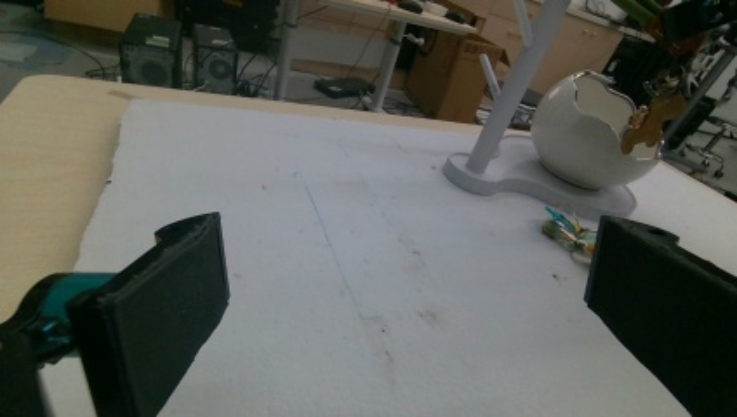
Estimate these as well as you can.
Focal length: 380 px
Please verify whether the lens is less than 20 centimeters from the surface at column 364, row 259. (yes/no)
No.
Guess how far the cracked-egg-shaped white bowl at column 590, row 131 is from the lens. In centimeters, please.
36.3
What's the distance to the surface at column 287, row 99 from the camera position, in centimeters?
206.9
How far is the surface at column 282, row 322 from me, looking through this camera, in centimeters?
19.1
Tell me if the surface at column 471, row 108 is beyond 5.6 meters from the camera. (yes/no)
No.
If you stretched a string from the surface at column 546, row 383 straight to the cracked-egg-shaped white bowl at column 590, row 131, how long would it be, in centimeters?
26.0
